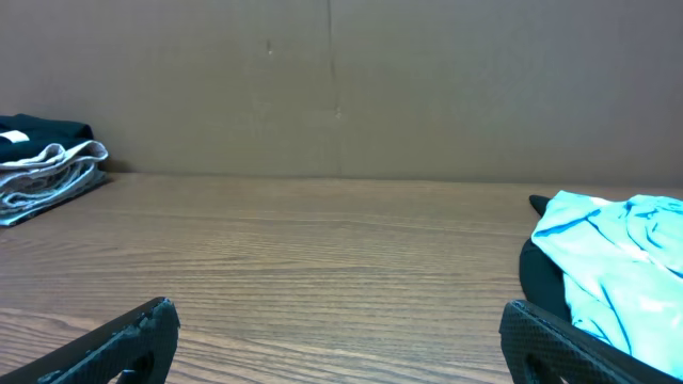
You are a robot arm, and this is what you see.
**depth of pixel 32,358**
about 31.5 cm

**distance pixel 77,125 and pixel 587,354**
about 85.8 cm

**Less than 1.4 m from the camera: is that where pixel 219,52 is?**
yes

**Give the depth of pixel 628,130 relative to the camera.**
about 53.5 cm

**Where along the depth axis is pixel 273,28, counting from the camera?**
about 53.8 cm

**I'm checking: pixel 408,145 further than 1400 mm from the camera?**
no

